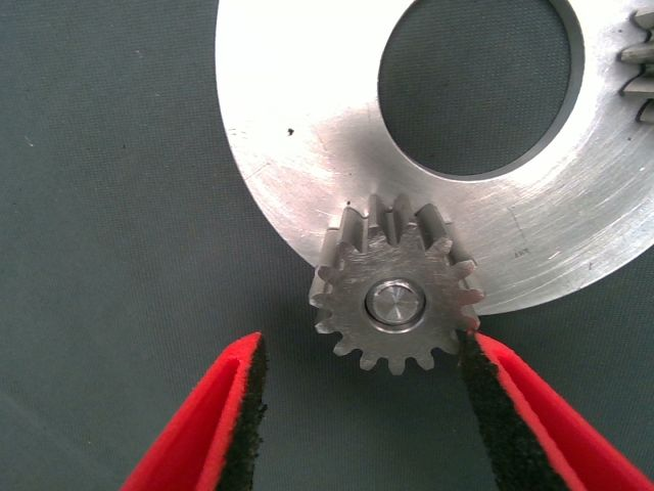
Going straight from point column 322, row 190 to the polished pin at pixel column 395, row 305 covers 1.6 inches.
The estimated distance from point column 344, row 88 to point column 157, row 324 is 4.1 inches.
In camera coordinates, point column 483, row 191 has a depth of 4.3 inches.
The camera's distance to the polished pin at pixel column 395, row 305 comes out to 3.6 inches.
The distance from the camera to point column 322, row 190 is 4.4 inches.
